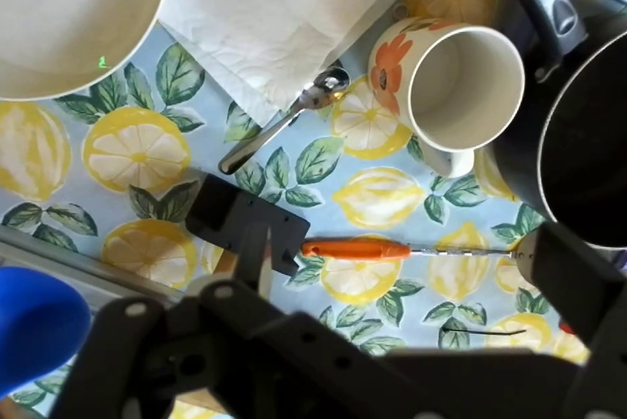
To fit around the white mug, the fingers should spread 84 mm.
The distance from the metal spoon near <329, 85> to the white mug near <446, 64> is 101 mm.
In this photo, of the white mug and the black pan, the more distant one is the black pan.
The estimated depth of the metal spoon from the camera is 379 mm.
